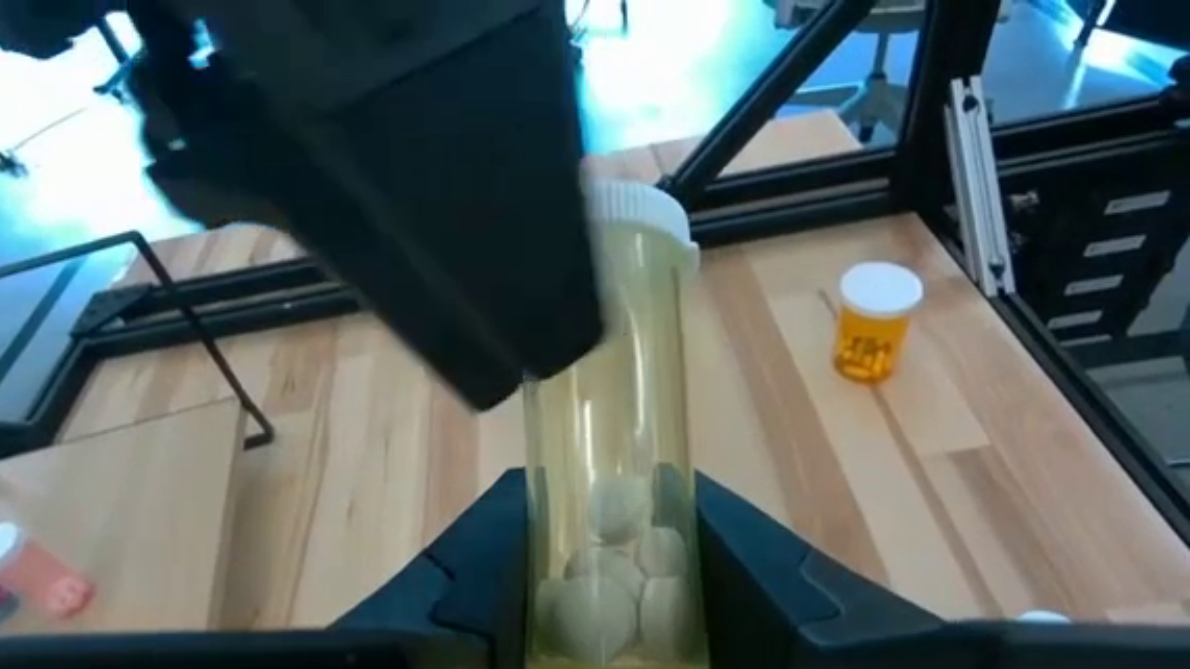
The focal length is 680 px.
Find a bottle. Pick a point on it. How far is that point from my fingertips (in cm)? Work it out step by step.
Where the fingertips would meet: pixel (592, 499), depth ≈ 11.0 cm
Bottle: pixel (617, 638), depth ≈ 7.3 cm
Ahead = object depth − fingertip depth = 7.3 − 11.0 = -3.7 cm
Right of the fingertips ≈ -0.1 cm
Down from the fingertips ≈ 0.9 cm
Distance = √(ahead² + right² + down²) = √((-3.7)² + (-0.1)² + 0.9²) = 3.8 cm
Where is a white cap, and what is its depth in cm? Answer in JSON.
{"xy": [882, 290], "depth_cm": 40.1}
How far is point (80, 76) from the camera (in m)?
3.741
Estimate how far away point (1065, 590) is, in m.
0.328
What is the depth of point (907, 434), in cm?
40.5
